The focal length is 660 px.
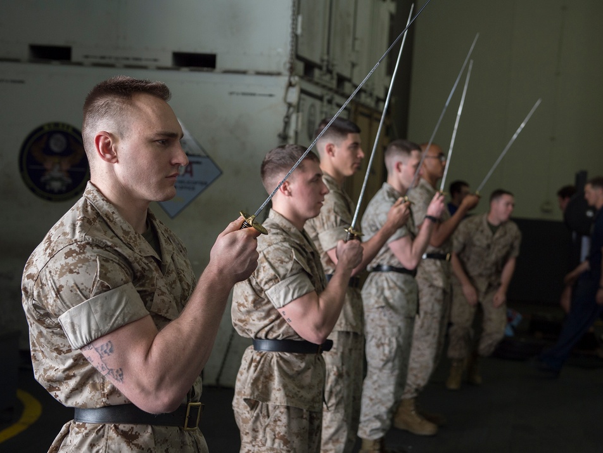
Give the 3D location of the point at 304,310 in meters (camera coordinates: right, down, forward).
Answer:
(0.01, 0.28, 2.23)

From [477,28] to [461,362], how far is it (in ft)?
22.4

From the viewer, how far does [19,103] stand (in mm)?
4865

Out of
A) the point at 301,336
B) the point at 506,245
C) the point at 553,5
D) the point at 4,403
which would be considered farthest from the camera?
the point at 553,5

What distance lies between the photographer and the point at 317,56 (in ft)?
16.7

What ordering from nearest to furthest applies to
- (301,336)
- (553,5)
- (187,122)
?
1. (301,336)
2. (187,122)
3. (553,5)

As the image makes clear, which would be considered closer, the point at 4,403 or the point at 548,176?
the point at 4,403

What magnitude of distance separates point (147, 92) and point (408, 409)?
11.4 ft

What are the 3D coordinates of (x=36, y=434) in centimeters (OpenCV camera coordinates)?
(-150, 118, 378)

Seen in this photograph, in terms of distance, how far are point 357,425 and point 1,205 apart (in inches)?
126

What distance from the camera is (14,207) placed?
4.94 metres

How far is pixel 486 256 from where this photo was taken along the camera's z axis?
5728 millimetres

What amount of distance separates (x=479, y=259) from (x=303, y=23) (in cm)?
253

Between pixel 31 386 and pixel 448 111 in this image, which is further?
pixel 448 111

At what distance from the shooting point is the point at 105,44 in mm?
4752

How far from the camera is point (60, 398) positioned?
4.62 ft

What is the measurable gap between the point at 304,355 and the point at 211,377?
254 cm

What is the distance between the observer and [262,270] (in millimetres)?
2290

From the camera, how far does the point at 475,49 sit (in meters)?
10.7

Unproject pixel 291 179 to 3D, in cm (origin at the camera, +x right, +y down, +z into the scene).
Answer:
(-4, -18, 252)

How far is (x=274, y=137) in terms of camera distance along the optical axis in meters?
4.64

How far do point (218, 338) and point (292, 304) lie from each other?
2689 millimetres

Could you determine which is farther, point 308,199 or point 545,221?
point 545,221
